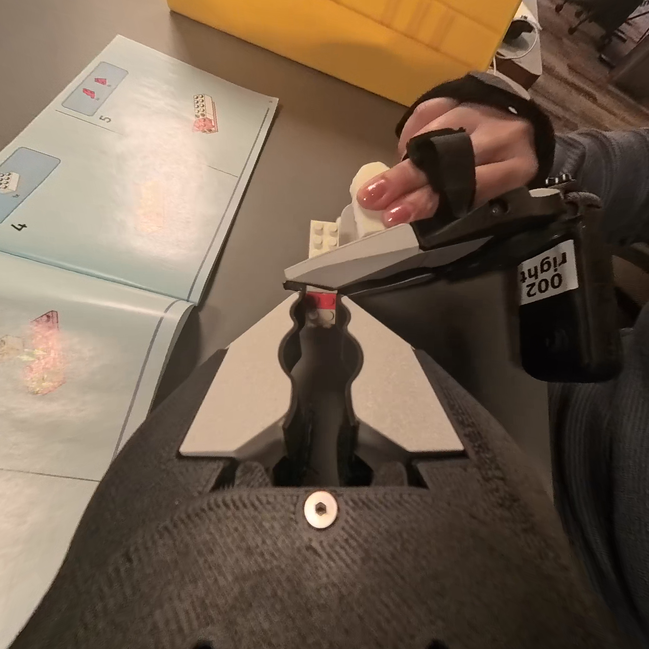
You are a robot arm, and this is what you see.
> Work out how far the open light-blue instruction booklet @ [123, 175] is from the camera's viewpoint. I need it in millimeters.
Close to 169 mm.
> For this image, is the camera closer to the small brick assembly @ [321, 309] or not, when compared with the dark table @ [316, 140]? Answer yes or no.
Yes.
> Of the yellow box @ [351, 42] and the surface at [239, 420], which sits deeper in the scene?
The yellow box @ [351, 42] sits farther back.
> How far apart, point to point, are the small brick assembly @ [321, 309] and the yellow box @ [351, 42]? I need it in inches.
About 10 in, straight-line.
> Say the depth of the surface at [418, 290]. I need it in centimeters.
The depth is 21 cm.
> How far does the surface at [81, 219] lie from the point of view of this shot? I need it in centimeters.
Around 15 cm.
